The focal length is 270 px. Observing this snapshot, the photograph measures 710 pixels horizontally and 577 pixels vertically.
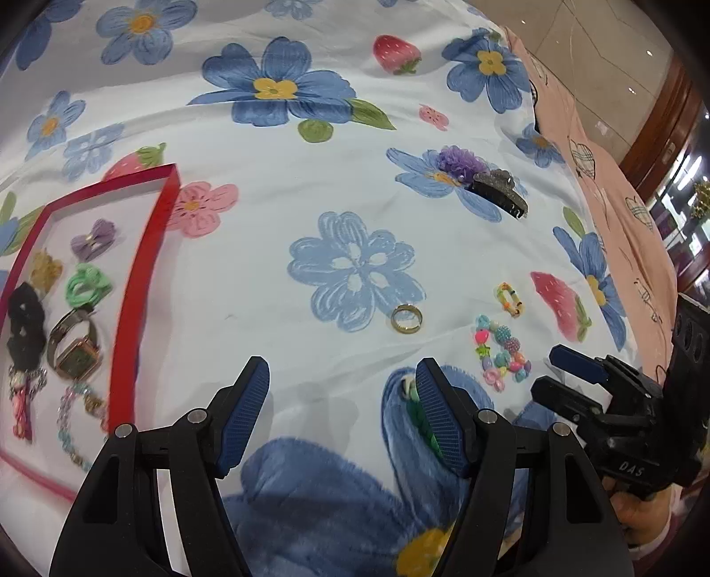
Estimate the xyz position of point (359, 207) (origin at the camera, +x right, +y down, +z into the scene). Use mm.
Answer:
(16, -81, 252)

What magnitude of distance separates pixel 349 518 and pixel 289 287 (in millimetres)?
156

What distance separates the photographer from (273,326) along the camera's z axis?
0.177 m

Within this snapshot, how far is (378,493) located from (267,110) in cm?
43.6

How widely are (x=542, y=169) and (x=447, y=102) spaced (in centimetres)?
25.8

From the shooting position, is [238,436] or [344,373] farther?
[344,373]

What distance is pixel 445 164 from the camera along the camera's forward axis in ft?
1.126

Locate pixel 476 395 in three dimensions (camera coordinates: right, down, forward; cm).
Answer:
(9.5, 7.3, 16.7)

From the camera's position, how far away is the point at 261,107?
317 mm

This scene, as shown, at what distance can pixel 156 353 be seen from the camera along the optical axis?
0.147 m

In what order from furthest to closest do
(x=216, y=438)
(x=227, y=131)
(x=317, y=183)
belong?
1. (x=227, y=131)
2. (x=317, y=183)
3. (x=216, y=438)

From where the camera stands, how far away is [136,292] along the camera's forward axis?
14.8 cm

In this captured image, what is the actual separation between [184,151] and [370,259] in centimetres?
25.4

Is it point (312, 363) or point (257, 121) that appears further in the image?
point (257, 121)

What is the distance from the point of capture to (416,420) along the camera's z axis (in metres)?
0.145

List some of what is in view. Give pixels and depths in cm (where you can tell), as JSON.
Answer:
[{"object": "red tray", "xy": [151, 249], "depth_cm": 17.3}, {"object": "gold ring", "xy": [406, 317]}, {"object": "pastel bead bracelet", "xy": [502, 355]}, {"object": "small neon bead ring", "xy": [510, 300]}, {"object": "green braided band", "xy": [419, 417]}, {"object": "pink blanket", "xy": [613, 187]}]

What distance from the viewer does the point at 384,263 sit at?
0.226m

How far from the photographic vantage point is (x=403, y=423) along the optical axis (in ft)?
0.467
